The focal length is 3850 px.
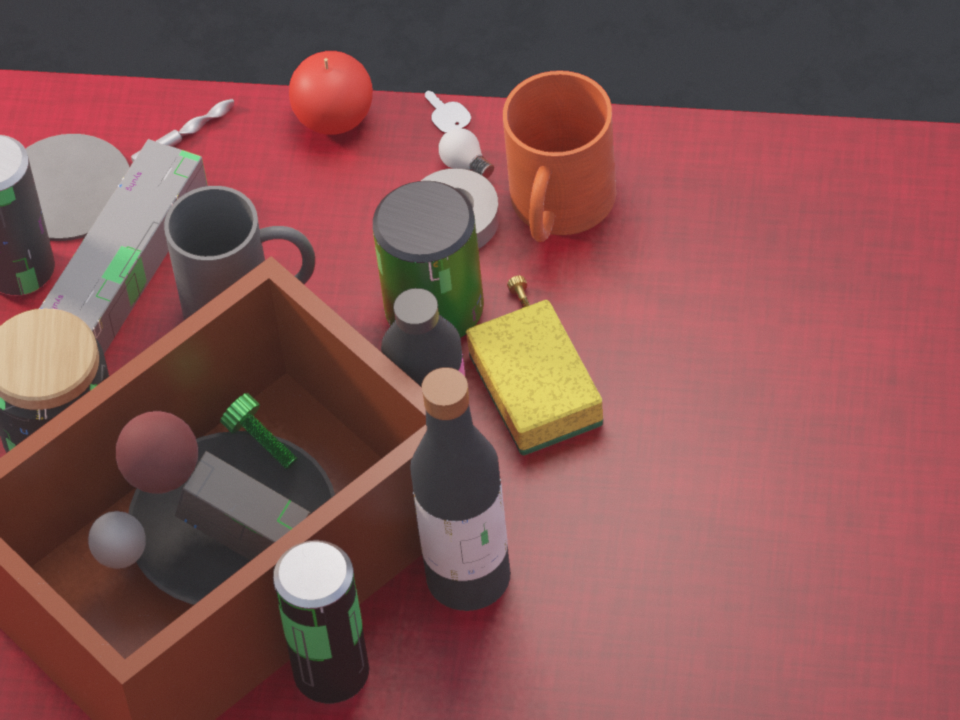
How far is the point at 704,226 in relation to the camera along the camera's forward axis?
2882 mm

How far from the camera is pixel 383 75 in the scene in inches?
162.30

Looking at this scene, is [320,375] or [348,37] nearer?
[320,375]

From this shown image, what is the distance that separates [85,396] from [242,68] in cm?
150.0

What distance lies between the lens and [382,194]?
2.919 meters

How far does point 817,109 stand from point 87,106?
1258 mm

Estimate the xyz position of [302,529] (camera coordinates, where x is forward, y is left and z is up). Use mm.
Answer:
(2604, 120, -115)

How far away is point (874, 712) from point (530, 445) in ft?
1.060

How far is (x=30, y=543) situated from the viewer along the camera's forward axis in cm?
272.1

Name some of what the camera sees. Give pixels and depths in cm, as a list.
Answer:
- sponge (535, 377): 277.2 cm

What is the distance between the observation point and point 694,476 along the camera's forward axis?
2752 millimetres

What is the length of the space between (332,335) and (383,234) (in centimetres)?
9.9

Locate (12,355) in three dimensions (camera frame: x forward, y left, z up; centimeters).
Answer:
(272.9, 33.1, 0.3)

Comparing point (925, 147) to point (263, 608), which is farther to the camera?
point (925, 147)

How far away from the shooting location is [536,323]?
2.800 metres

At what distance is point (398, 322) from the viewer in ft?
8.740

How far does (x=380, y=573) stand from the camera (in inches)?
106.37

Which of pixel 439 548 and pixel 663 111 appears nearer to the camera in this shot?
pixel 439 548
